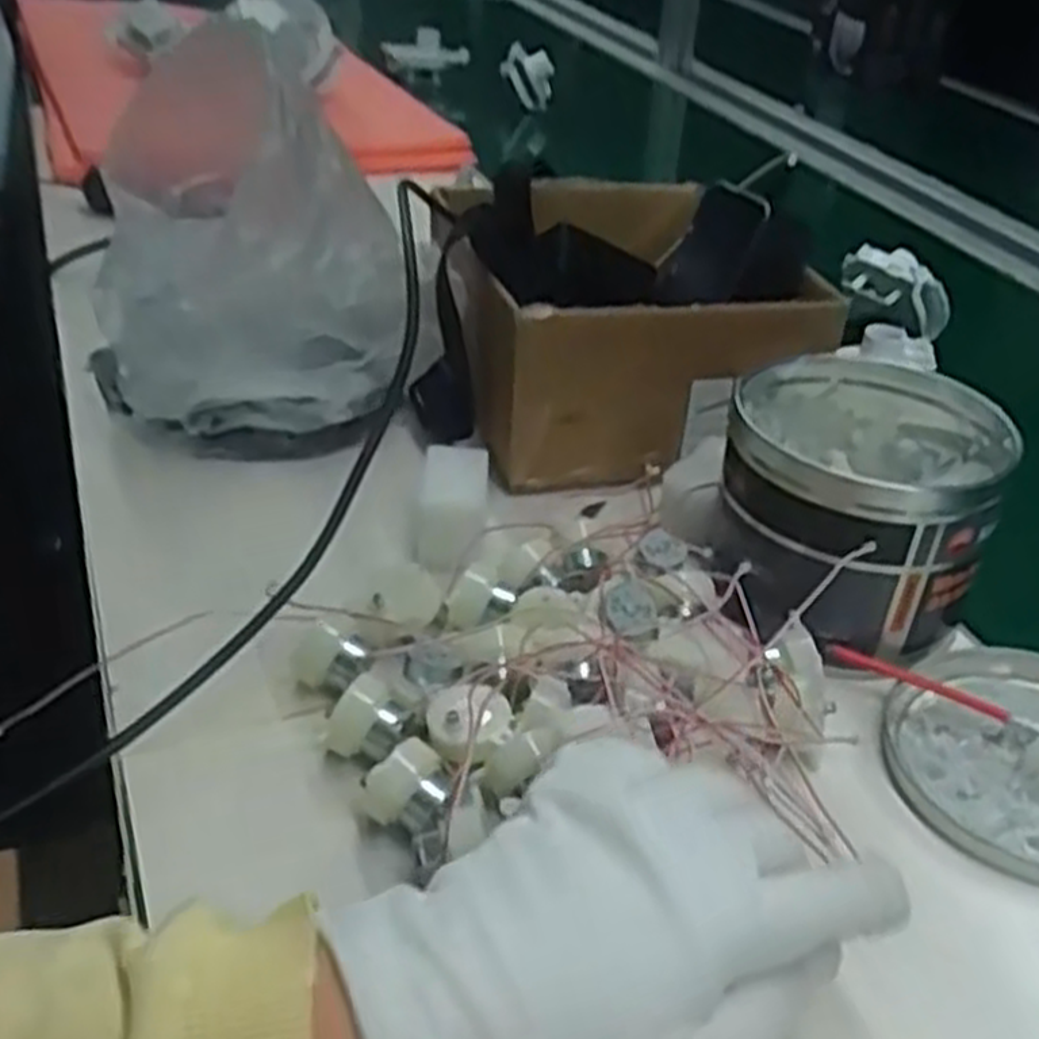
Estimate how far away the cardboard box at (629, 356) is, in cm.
66.2
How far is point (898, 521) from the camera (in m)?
0.47
